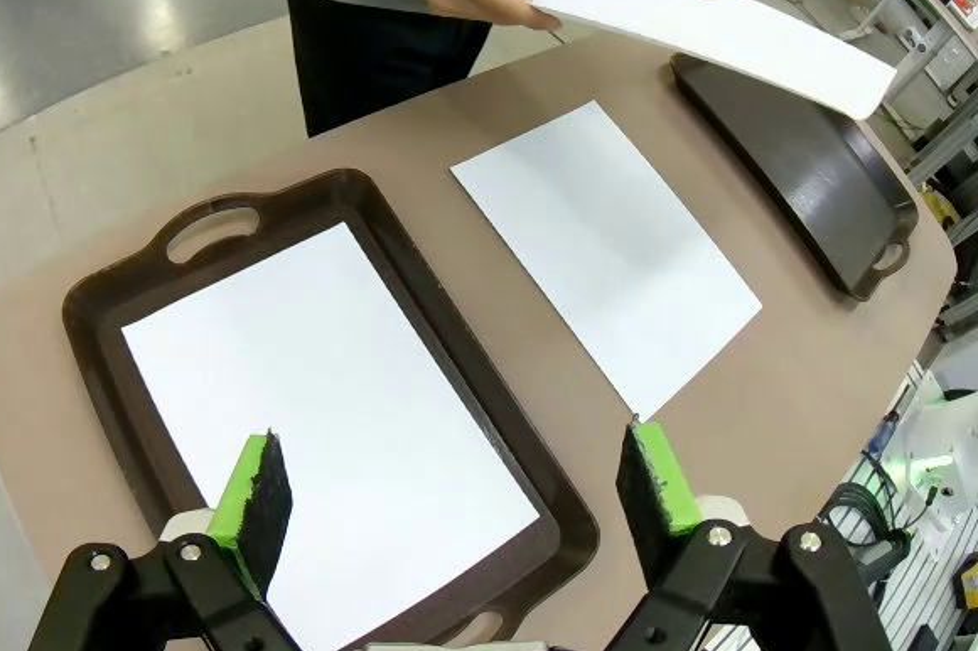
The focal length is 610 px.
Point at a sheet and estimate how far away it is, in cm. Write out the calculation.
Position in the image: (638, 282)
Opposite edges: (528, 133), (702, 365)
Size in pixels = √((702 - 528)² + (365 - 133)²) = 290 px
Actual size ≈ 29.4 cm
Distance = focal length × actual size / size in pixels = 610 × 29.4 / 290 = 61.8 cm
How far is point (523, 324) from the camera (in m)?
0.525
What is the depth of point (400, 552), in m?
0.414
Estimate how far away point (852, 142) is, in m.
0.749
